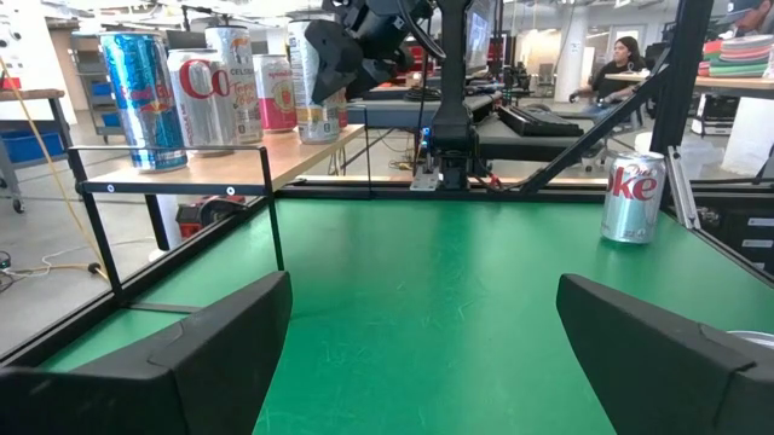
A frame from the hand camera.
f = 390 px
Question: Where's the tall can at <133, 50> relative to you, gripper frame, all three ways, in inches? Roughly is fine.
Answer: In the end effector's own frame, reaching the tall can at <133, 50> takes a move of 10 inches left, 3 inches up and 12 inches forward.

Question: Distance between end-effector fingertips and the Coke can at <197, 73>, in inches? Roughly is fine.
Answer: From the end effector fingertips to the Coke can at <197, 73> it is 17 inches.

